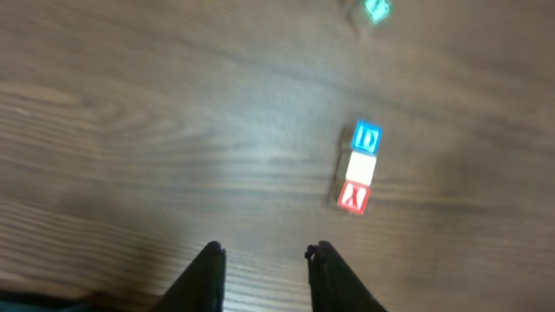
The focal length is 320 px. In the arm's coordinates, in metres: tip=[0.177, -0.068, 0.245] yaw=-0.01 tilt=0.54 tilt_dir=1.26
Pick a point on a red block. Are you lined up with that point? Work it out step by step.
Red block: at (355, 193)
Where the gripper would land: (222, 189)
Error right in the image: about 0.140 m
Error up in the image: about -0.002 m
Image right, in the arm's axes = (cos(yaw), sin(yaw)) = (cos(-0.01), sin(-0.01)) = (1.000, -0.010)
Image up, in the arm's axes = (-sin(yaw), cos(yaw)) = (0.010, 1.000)
Move = error right * image right + error up * image up = 0.140 * (1.000, -0.010) + (-0.002) * (0.010, 1.000) = (0.140, -0.003) m
Target = tip + move = (0.177, -0.068) + (0.140, -0.003) = (0.317, -0.071) m
Distance to move = sqrt(0.140^2 + (-0.003)^2) = 0.140 m
Lined up (within 0.02 m)? 0.140 >= 0.02, so no
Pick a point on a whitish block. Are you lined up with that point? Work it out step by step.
Whitish block: at (362, 164)
Where the gripper would land: (222, 189)
Error right in the image: about 0.148 m
Error up in the image: about 0.029 m
Image right, in the arm's axes = (cos(yaw), sin(yaw)) = (cos(-0.01), sin(-0.01)) = (1.000, -0.010)
Image up, in the arm's axes = (-sin(yaw), cos(yaw)) = (0.010, 1.000)
Move = error right * image right + error up * image up = 0.148 * (1.000, -0.010) + 0.029 * (0.010, 1.000) = (0.148, 0.028) m
Target = tip + move = (0.177, -0.068) + (0.148, 0.028) = (0.325, -0.040) m
Distance to move = sqrt(0.148^2 + 0.028^2) = 0.151 m
Lined up (within 0.02 m)? 0.151 >= 0.02, so no
